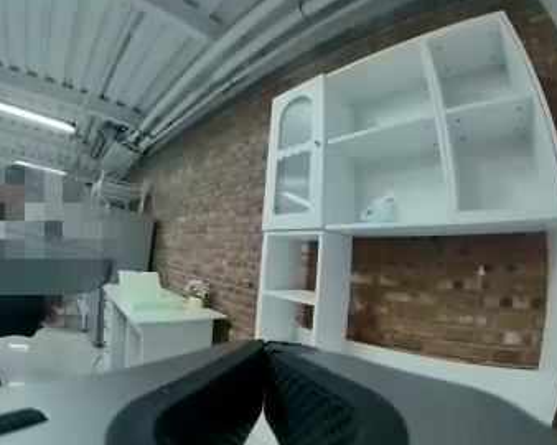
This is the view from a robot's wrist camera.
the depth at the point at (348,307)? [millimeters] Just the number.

1037

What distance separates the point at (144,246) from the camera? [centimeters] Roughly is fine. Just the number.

258

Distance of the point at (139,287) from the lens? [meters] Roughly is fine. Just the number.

1.61

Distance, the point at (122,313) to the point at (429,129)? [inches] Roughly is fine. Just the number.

87

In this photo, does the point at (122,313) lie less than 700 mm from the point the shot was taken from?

no

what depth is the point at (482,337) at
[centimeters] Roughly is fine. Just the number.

68

